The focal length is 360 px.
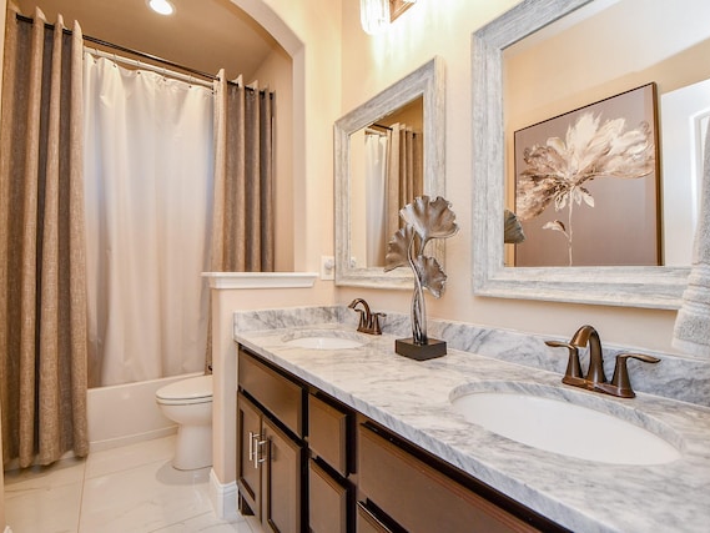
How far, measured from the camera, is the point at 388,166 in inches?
64.7

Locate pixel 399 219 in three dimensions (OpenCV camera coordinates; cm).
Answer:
(20, -20, 157)

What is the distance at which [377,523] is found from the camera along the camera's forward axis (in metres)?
0.74

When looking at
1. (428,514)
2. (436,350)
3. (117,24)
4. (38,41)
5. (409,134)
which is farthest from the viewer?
(117,24)

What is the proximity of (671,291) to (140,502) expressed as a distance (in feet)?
7.22

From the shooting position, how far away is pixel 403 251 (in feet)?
4.62

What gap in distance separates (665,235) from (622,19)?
55 cm

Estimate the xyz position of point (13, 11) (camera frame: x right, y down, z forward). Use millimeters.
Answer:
(-1724, -1285, 1884)

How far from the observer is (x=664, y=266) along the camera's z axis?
0.79 metres

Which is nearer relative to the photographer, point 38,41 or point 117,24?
point 38,41

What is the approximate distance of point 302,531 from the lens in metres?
1.06

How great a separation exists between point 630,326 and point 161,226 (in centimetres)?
251

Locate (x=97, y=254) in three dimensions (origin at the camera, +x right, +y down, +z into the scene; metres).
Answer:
(-1.54, -0.07, 2.22)

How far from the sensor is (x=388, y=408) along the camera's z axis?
736 mm

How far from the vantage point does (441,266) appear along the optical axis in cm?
133

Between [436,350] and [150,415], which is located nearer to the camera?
[436,350]

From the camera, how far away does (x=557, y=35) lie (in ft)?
3.34

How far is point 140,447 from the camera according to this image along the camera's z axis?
7.36ft

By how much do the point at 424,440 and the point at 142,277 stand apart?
2.26 meters

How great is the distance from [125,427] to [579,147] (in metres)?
2.72

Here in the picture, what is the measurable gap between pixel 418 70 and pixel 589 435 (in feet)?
4.38

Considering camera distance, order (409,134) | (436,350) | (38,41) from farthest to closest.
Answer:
1. (38,41)
2. (409,134)
3. (436,350)
